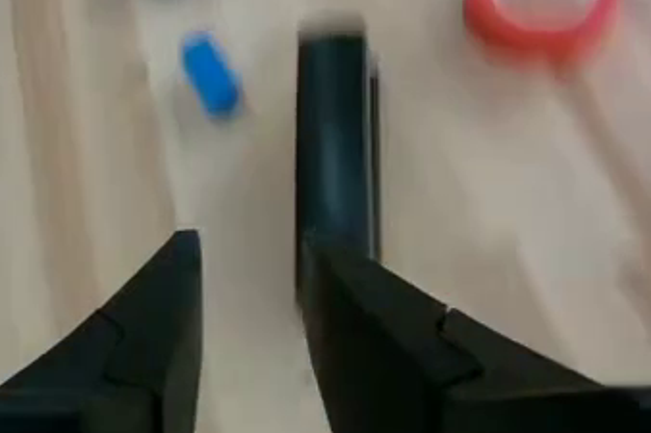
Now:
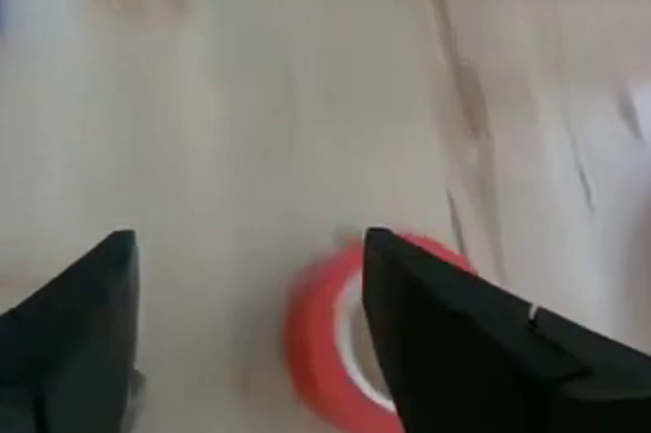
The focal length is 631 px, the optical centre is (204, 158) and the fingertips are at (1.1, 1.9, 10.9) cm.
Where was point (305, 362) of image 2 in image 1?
[483, 25]
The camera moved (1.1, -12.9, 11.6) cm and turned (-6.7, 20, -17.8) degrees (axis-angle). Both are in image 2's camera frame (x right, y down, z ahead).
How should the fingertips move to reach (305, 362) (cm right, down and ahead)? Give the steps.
Same point in image 1: (483, 25)
Lens distortion: small
Without the rotation = (483, 25) rotated by (6.7, -20, 17.8) degrees = (288, 16)
Parallax in y = 16 - 362 = -346 px
Pixels from centre = 16 - 158 = -142 px
Depth = (focal length · move down - pixels from centre · move ahead) / parallax = (631 · (-12.9) - (-142) · 11.6) / (-346) = (-8139.9 - (-1647.2)) / (-346) = -6492.7 / (-346) = 18.8 cm
Right of the camera = (x - centre x) · depth / focal length = (305 - 204) · 18.8 / 631 = 3.0 cm
Down from the camera = (y - centre y) · depth / focal length = (362 - 158) · 18.8 / 631 = 6.1 cm
From the fingertips = (right, down, depth) - fingertips = (3.0, 6.1, 18.8) - (1.1, 1.9, 10.9) = (1.9, 4.2, 7.9) cm
If I closed now, would that point be between the fingertips? no
